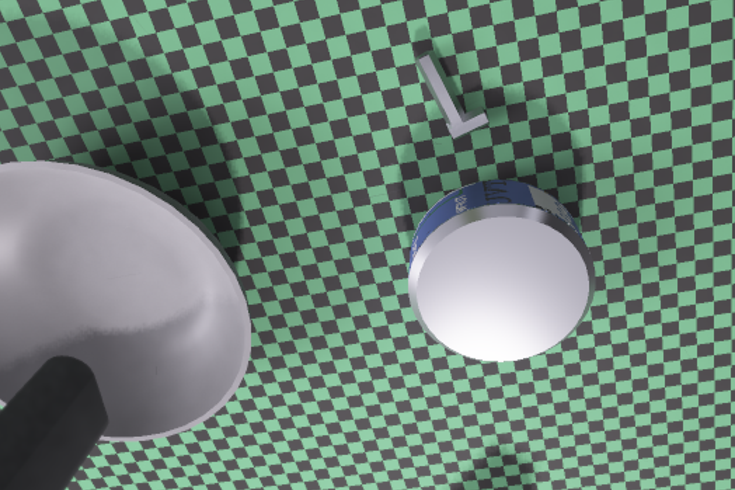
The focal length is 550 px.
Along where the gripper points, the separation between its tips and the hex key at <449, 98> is 17.4cm.
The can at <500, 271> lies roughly 16.6cm from the fingertips.
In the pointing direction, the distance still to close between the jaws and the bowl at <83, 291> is 18.0cm.
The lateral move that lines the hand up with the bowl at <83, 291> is 18.4cm left.
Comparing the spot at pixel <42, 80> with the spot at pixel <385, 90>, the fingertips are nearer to the spot at pixel <385, 90>.
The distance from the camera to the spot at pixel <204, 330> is 29.4cm.
